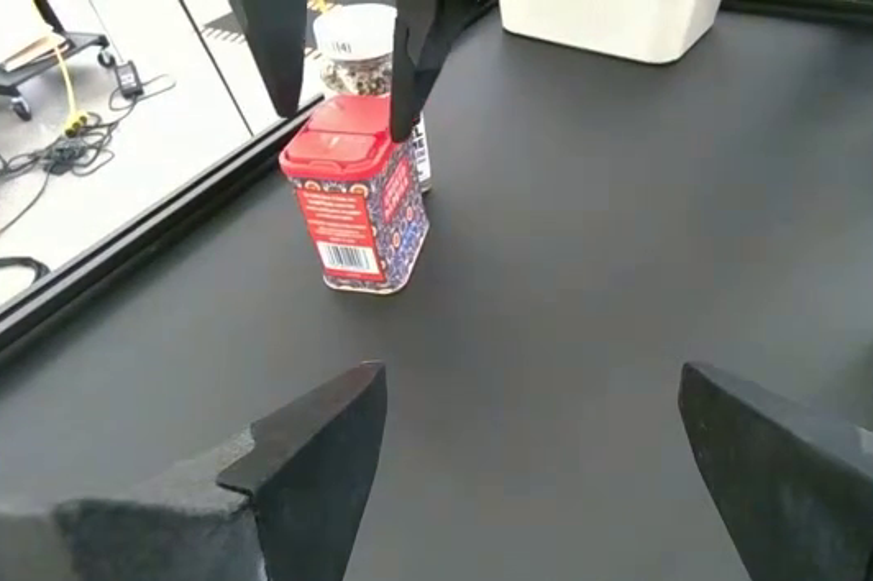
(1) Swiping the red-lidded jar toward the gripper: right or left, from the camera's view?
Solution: right
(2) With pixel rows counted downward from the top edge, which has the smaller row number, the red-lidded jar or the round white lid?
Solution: the round white lid
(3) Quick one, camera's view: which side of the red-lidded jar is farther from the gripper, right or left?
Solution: left
